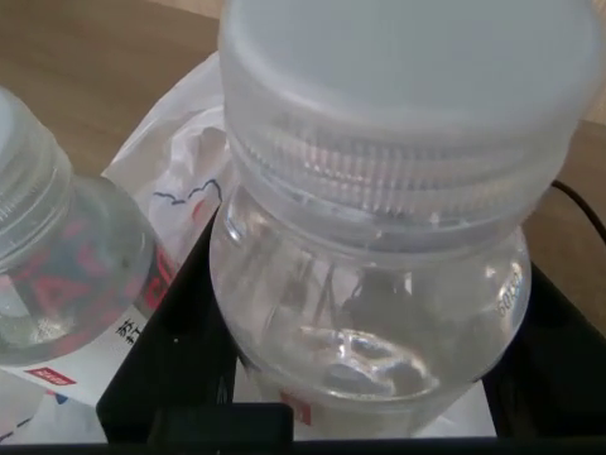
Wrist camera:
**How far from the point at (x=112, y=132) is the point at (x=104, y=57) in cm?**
Approx. 11.8 cm.

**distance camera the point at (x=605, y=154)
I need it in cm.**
Approx. 31.0 cm.

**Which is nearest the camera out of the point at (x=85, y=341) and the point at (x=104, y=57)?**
The point at (x=85, y=341).

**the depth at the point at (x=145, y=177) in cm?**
Approx. 23.5 cm.

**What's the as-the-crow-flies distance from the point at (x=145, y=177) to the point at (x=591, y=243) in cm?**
Approx. 28.9 cm.

